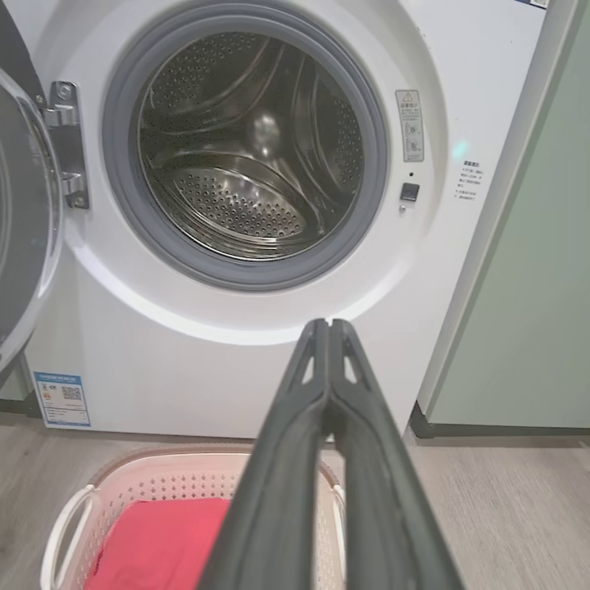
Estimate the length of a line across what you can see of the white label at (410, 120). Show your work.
Physical size ≈ 8.2 cm
Endpoints: (407, 90), (415, 161)
Size in the image = √((415 − 407)² + (161 − 90)²) = 71 px
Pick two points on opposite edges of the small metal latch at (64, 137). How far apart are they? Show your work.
Physical size ≈ 14.1 cm
Endpoints: (58, 81), (72, 207)
Size in the image = √((72 − 58)² + (207 − 81)²) = 127 px
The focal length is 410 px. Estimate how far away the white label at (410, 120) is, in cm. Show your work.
Depth = focal length × physical size / size in the image = 410 × 8.2 / 71 = 47.4 cm
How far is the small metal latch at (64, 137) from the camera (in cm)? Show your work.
Depth = focal length × physical size / size in the image = 410 × 14.1 / 127 = 45.5 cm
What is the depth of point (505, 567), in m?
0.598
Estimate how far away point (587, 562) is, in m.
0.626
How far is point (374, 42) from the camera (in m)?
0.429
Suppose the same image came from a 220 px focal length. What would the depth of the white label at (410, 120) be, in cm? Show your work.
Depth = focal length × physical size / size in the image = 220 × 8.2 / 71 = 25.4 cm
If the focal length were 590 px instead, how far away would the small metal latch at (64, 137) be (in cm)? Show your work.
Depth = focal length × physical size / size in the image = 590 × 14.1 / 127 = 65.5 cm
